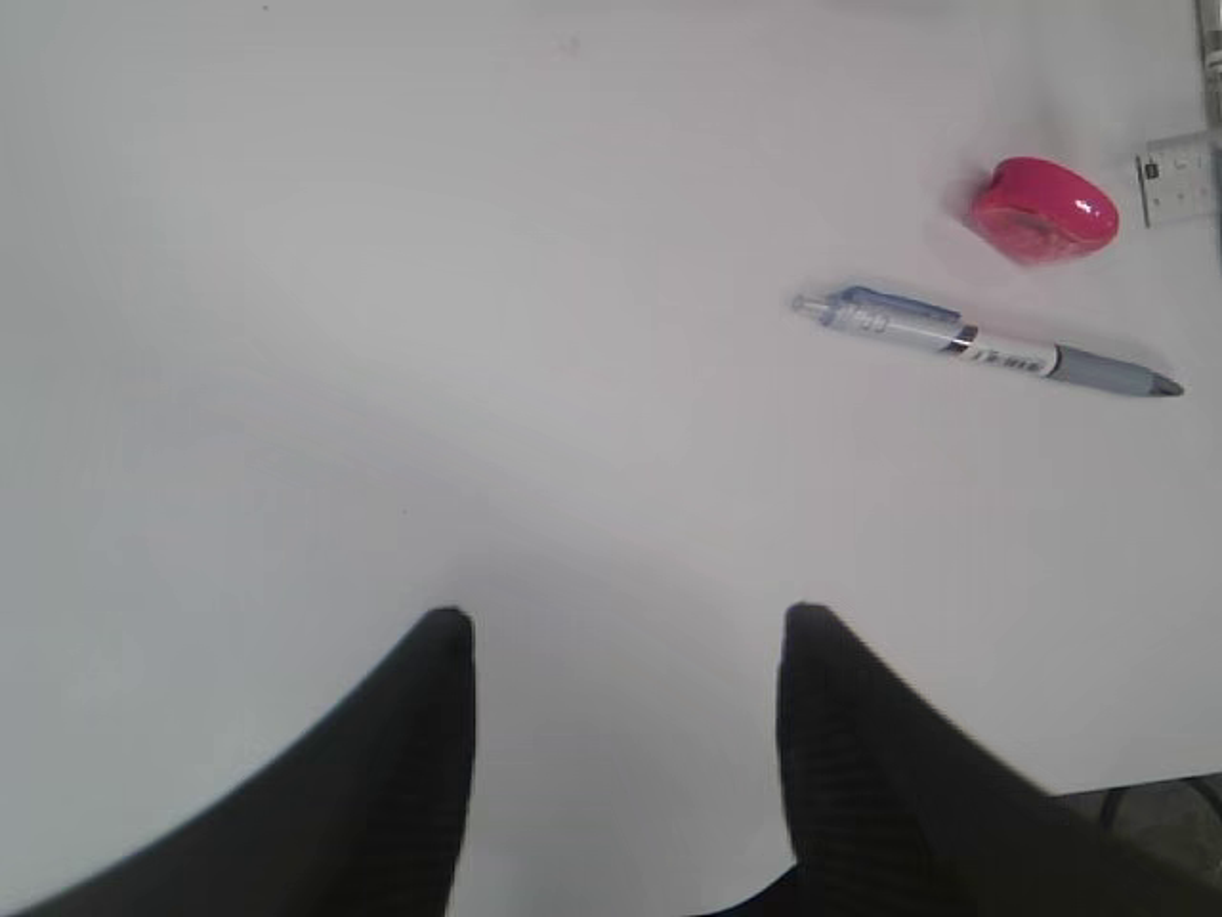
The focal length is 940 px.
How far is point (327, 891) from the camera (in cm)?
6.4
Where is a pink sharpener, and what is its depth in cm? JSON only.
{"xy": [1043, 207], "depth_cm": 29.6}
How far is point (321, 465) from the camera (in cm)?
28.6
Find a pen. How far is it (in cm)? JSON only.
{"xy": [982, 344], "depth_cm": 31.8}
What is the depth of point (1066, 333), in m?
0.334
